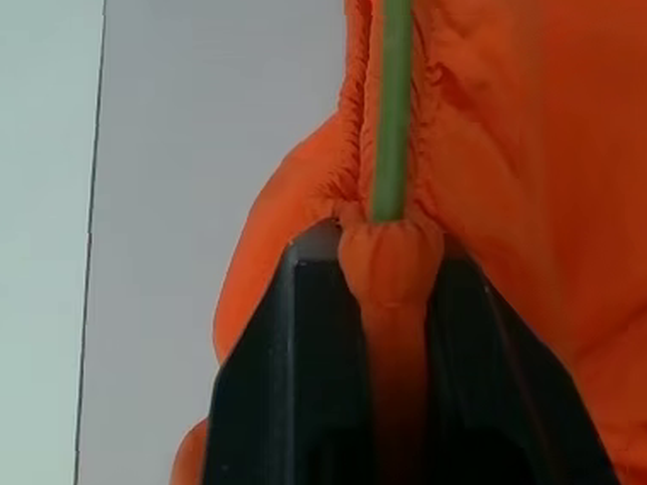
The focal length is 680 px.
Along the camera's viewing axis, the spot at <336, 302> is 6.9 cm out.
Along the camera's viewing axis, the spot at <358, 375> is 6.2 cm out.
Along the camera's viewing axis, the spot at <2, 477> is 29.7 cm out.
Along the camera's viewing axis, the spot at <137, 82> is 33.6 cm out.
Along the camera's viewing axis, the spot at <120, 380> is 29.1 cm out.
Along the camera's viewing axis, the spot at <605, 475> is 6.3 cm out.
